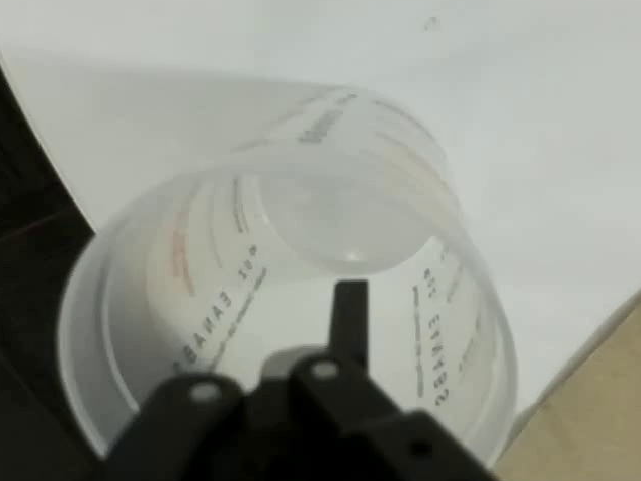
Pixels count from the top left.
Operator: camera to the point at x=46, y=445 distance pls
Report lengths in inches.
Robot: Estimated at 53.2 in.
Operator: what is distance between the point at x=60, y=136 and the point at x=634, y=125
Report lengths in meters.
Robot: Roughly 0.187 m.
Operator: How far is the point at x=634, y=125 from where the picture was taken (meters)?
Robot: It's roughly 0.225 m from the lens.
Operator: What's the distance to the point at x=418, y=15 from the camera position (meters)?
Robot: It's 0.221 m away.
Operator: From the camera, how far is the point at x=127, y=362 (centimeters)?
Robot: Close to 17.1 cm.
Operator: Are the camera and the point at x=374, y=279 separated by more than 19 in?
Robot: no
